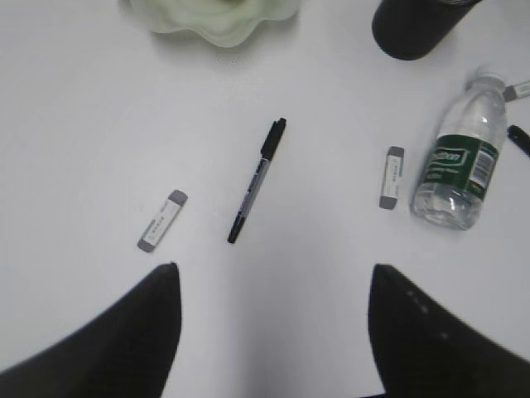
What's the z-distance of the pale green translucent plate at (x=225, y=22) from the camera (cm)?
43 centimetres

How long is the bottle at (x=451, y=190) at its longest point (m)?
0.16 metres

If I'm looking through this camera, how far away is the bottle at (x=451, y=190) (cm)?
37 centimetres

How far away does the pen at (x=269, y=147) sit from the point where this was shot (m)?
0.41 metres

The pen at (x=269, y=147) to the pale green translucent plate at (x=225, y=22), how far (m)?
0.14 metres

